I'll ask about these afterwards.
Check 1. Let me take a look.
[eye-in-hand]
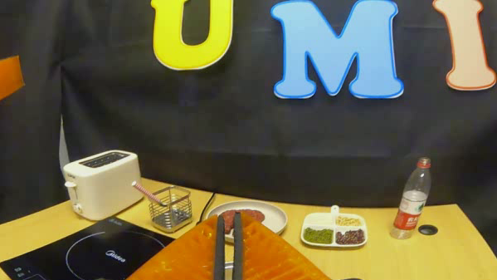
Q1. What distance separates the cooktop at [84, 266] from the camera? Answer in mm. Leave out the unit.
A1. 351

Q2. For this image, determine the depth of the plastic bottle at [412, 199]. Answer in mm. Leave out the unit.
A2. 507

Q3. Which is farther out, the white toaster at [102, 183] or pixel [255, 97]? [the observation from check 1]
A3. pixel [255, 97]

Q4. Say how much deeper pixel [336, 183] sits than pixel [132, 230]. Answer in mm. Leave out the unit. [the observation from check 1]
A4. 233

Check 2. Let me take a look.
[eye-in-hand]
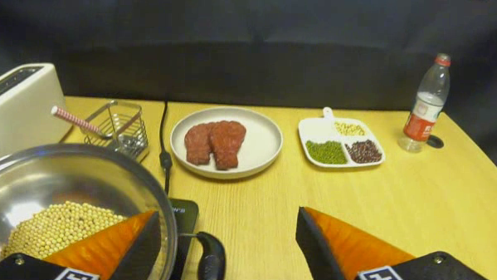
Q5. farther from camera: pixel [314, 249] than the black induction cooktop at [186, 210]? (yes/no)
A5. no

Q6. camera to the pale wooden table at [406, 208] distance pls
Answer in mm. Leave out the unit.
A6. 371

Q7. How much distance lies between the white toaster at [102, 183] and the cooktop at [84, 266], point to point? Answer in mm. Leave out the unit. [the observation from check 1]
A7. 279

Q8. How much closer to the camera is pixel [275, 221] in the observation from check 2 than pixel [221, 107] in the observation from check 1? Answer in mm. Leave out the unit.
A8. 411

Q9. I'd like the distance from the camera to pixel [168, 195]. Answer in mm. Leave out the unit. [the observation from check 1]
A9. 789

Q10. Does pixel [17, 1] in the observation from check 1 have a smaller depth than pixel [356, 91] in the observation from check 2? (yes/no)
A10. no

